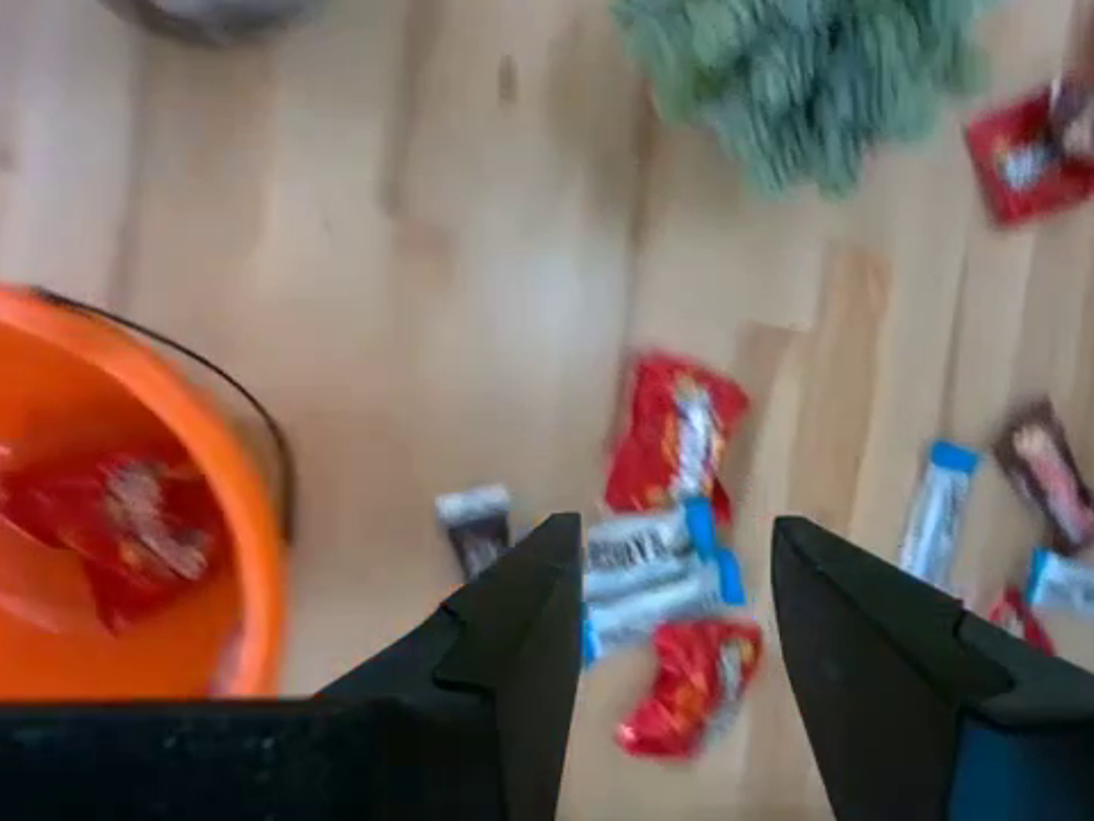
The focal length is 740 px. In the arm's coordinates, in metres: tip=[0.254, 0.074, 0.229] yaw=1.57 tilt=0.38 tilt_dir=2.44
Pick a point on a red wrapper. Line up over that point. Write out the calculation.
Red wrapper: pixel (689, 402)
Going straight down, the gripper lands at: (505, 429)
Error right in the image ≈ 0.086 m
Error up in the image ≈ 0.012 m
Image right, in the arm's axes = (cos(yaw), sin(yaw)) = (cos(1.57), sin(1.57)) = (0.001, 1.000)
Image up, in the arm's axes = (-sin(yaw), cos(yaw)) = (-1.000, 0.001)
Move = error right · image right + error up · image up = 0.086 · (0.001, 1.000) + 0.012 · (-1.000, 0.001) = (-0.012, 0.086) m
New position = tip + move = (0.254, 0.074) + (-0.012, 0.086) = (0.242, 0.160) m
Length of the move = √((-0.012)² + 0.086²) = 0.087 m
Lined up already (within 0.02 m)? 0.087 ≥ 0.02, so no
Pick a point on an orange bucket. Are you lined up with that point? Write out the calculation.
Orange bucket: pixel (17, 379)
Going straight down, the gripper lands at: (505, 429)
Error right in the image ≈ -0.171 m
Error up in the image ≈ 0.024 m
Image right, in the arm's axes = (cos(yaw), sin(yaw)) = (cos(1.57), sin(1.57)) = (0.001, 1.000)
Image up, in the arm's axes = (-sin(yaw), cos(yaw)) = (-1.000, 0.001)
Move = error right · image right + error up · image up = -0.171 · (0.001, 1.000) + 0.024 · (-1.000, 0.001) = (-0.024, -0.171) m
New position = tip + move = (0.254, 0.074) + (-0.024, -0.171) = (0.230, -0.097) m
Length of the move = √((-0.024)² + (-0.171)²) = 0.173 m
Lined up (within 0.02 m)? 0.173 ≥ 0.02, so no
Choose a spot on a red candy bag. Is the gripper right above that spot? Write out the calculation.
Red candy bag: pixel (709, 651)
Going straight down, the gripper lands at: (505, 429)
Error right in the image ≈ 0.097 m
Error up in the image ≈ -0.110 m
Image right, in the arm's axes = (cos(yaw), sin(yaw)) = (cos(1.57), sin(1.57)) = (0.001, 1.000)
Image up, in the arm's axes = (-sin(yaw), cos(yaw)) = (-1.000, 0.001)
Move = error right · image right + error up · image up = 0.097 · (0.001, 1.000) + (-0.110) · (-1.000, 0.001) = (0.110, 0.097) m
New position = tip + move = (0.254, 0.074) + (0.110, 0.097) = (0.364, 0.171) m
Length of the move = √(0.110² + 0.097²) = 0.147 m
Lined up (within 0.02 m)? 0.147 ≥ 0.02, so no
